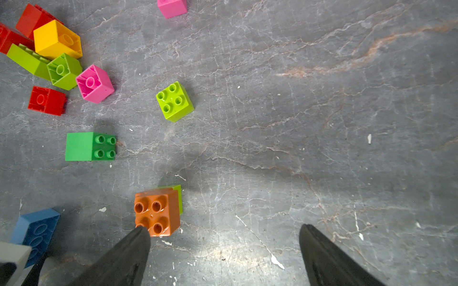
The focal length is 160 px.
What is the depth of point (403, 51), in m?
0.162
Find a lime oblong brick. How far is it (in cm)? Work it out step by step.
Location: (174, 100)
Edges: (161, 109), (187, 95)
Apparent size = √((187 - 161)² + (109 - 95)²) = 30 px
Actual size ≈ 3.4 cm
Depth = focal length × actual size / apparent size = 160 × 3.4 / 30 = 18.1 cm
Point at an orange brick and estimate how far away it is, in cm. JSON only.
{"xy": [156, 207], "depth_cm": 13.4}
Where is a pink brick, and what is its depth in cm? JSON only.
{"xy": [93, 80], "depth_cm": 21.1}
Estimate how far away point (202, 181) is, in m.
0.190
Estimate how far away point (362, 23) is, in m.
0.171
